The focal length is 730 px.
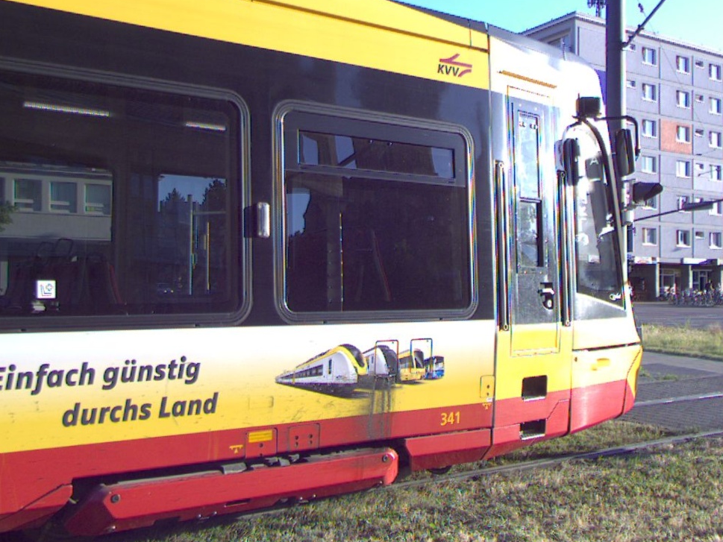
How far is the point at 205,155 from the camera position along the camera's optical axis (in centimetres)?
397

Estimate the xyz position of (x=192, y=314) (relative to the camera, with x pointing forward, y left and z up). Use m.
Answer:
(3.96, 0.92, -0.23)

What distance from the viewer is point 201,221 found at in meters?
4.13

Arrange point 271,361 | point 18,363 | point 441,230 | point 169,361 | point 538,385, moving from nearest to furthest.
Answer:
1. point 18,363
2. point 169,361
3. point 271,361
4. point 441,230
5. point 538,385

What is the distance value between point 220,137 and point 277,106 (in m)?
0.50

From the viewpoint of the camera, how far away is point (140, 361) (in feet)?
12.3

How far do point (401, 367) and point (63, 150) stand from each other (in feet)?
10.7

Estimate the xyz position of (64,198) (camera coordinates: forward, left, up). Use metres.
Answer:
(3.60, 1.49, 0.35)

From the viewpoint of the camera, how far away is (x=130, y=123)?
5.85 metres

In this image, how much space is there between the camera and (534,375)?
18.2ft

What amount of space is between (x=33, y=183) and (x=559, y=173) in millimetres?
4283

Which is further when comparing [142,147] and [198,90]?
[142,147]

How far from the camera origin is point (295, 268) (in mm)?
5102

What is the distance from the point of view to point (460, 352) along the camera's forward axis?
5.01 m

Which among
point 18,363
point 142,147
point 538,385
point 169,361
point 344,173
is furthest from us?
point 142,147

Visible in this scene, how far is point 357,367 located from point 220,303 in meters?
1.01

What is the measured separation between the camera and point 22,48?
3404 mm

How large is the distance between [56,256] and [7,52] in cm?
97

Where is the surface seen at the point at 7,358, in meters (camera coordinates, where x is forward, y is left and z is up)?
(3.40, 1.68, -0.40)

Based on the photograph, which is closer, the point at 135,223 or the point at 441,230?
the point at 441,230

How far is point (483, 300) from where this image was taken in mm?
5177

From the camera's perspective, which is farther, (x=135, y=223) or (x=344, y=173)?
(x=135, y=223)

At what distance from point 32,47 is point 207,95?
0.94 m
